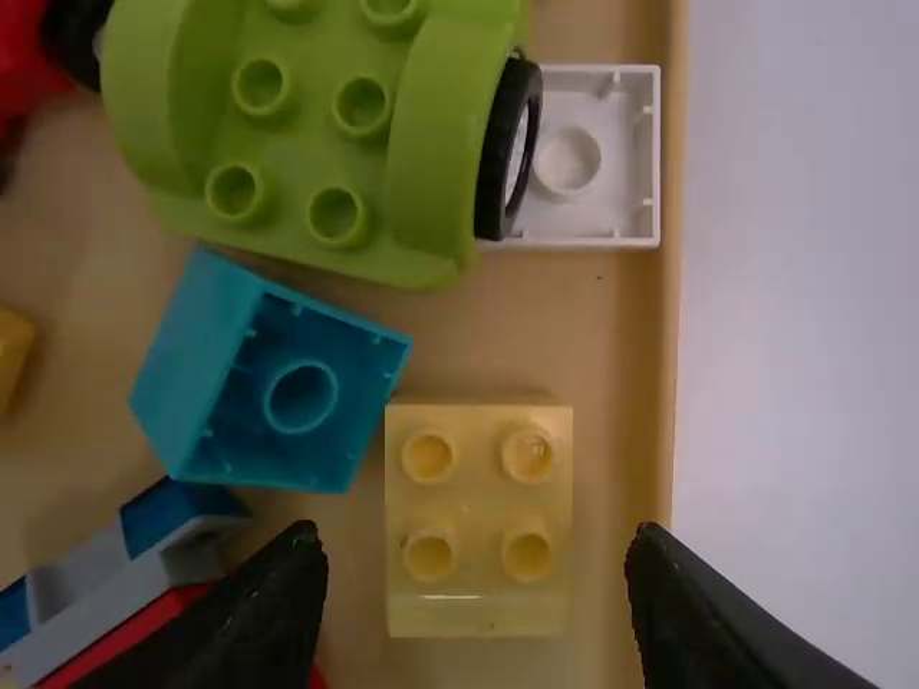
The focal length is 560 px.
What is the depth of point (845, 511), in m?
0.12
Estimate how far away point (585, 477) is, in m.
0.11
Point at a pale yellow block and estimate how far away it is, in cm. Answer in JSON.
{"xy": [480, 495], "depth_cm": 9.6}
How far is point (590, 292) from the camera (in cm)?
11.1
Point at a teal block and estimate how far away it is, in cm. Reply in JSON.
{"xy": [198, 375], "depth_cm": 8.6}
